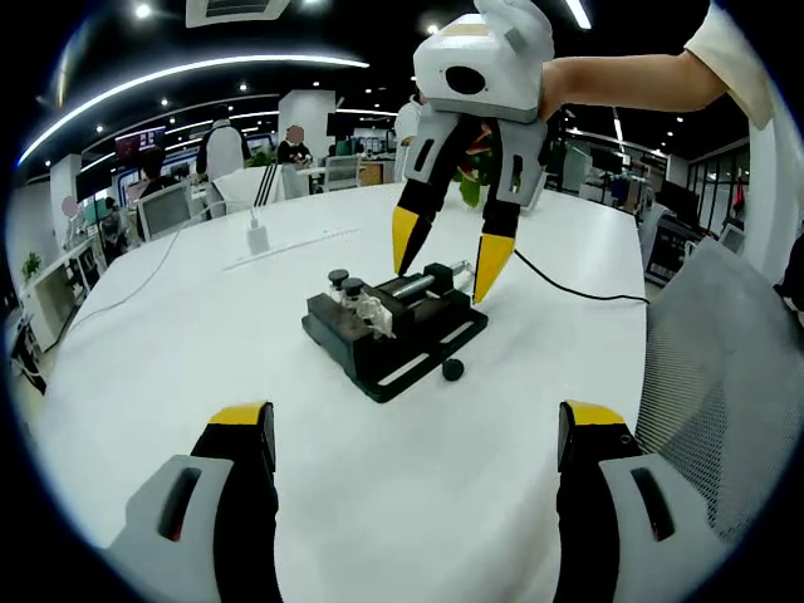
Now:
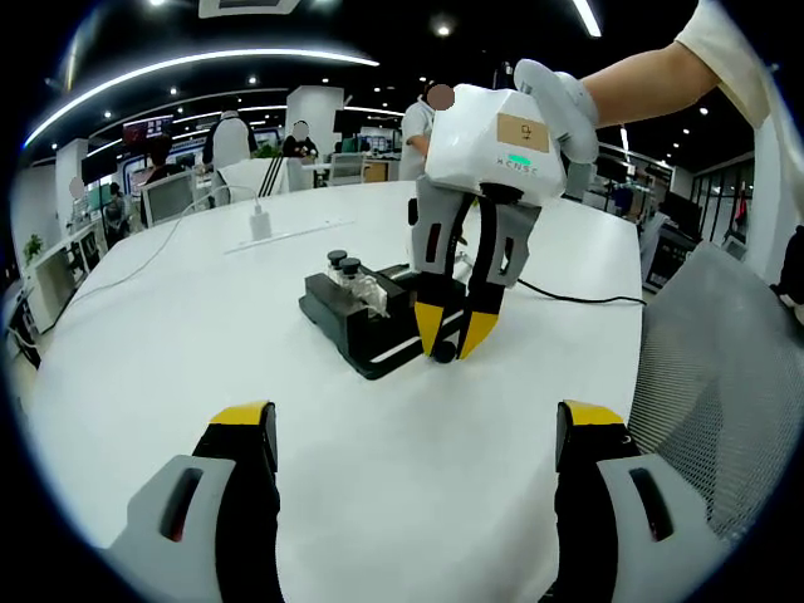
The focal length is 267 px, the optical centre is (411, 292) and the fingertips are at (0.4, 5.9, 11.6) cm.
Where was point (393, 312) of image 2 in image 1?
[399, 332]
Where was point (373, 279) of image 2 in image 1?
[377, 300]
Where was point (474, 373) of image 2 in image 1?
[478, 383]
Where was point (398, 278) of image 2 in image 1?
[402, 294]
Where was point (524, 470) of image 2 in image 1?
[526, 474]
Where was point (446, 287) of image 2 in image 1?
[450, 300]
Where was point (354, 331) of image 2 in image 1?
[361, 354]
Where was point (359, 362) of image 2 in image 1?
[368, 385]
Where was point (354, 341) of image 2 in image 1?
[362, 364]
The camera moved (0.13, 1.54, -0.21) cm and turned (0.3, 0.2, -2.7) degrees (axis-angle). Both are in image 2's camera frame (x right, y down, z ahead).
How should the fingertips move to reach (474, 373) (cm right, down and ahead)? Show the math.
Same point in image 1: (478, 383)
Lens distortion: too large to triangulate
Depth ≈ 20.2 cm
Right of the camera ≈ 5.0 cm
Down from the camera ≈ 6.5 cm
Offset = (right, down, depth) - fingertips = (5.0, 6.5, 20.2) - (0.4, 5.9, 11.6) = (4.6, 0.6, 8.6) cm
Between the fingers? no
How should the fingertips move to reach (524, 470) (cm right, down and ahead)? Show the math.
Same point in image 1: (526, 474)
Lens distortion: too large to triangulate
Depth ≈ 12.6 cm
Right of the camera ≈ 6.9 cm
Down from the camera ≈ 10.9 cm
Offset = (right, down, depth) - fingertips = (6.9, 10.9, 12.6) - (0.4, 5.9, 11.6) = (6.5, 5.0, 1.0) cm
Between the fingers? no
